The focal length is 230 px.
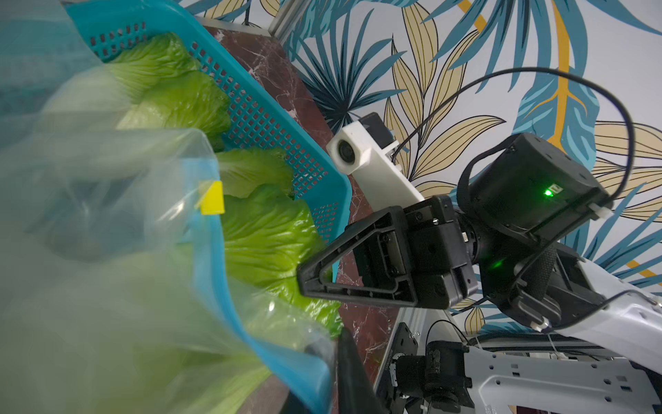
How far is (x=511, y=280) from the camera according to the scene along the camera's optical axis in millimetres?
199

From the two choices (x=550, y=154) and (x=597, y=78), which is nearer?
(x=550, y=154)

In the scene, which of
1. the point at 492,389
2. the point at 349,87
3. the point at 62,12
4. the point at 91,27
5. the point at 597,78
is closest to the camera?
the point at 62,12

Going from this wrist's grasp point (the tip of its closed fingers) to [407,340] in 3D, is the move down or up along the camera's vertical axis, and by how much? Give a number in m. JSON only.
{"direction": "down", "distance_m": 0.233}

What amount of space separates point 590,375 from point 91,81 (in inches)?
25.27

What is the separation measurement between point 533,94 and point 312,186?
45.4cm

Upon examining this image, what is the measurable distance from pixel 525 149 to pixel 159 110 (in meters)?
0.333

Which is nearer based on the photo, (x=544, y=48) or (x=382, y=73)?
(x=544, y=48)

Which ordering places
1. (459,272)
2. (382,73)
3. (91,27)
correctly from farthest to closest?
(382,73) > (91,27) > (459,272)

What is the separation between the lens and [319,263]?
149mm

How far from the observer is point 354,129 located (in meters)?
0.185

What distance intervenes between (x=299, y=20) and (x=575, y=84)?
61.7cm

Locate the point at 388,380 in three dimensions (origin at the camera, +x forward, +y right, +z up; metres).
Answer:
(0.444, 0.111, -0.313)

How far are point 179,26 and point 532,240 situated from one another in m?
0.435

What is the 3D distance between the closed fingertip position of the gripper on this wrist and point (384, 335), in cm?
46.6

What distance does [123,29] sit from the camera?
24.8cm

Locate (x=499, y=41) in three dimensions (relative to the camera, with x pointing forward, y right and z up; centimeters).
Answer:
(43.8, 32.2, 29.2)

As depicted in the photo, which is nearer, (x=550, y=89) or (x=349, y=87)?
(x=550, y=89)

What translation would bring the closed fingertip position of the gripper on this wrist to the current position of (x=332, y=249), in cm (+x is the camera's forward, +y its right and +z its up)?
(5.7, 0.1, 2.4)

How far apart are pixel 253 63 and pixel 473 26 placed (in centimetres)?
45.5

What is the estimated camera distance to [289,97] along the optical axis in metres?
0.563

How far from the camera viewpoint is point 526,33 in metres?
0.417

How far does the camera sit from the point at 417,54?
0.512 metres

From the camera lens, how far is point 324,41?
60.5cm

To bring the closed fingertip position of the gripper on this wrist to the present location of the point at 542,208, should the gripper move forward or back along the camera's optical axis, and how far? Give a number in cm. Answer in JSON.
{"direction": "forward", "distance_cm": 6.8}

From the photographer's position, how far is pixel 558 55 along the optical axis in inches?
16.02

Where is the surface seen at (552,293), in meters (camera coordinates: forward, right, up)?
(0.193, 0.186, -0.069)
